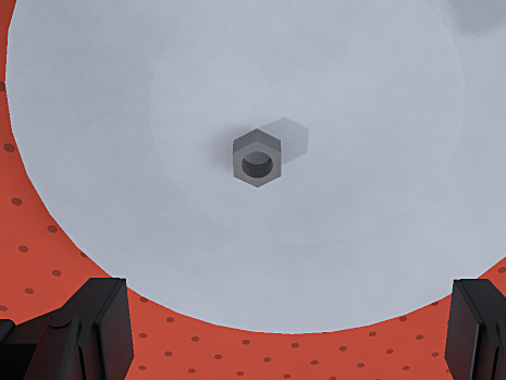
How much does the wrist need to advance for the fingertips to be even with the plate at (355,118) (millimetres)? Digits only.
97
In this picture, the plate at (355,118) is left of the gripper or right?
right
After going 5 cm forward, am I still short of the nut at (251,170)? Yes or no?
yes
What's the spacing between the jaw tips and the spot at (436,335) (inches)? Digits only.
7.6
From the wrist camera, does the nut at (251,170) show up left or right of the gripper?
left
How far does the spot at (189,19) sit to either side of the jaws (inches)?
left 1.4
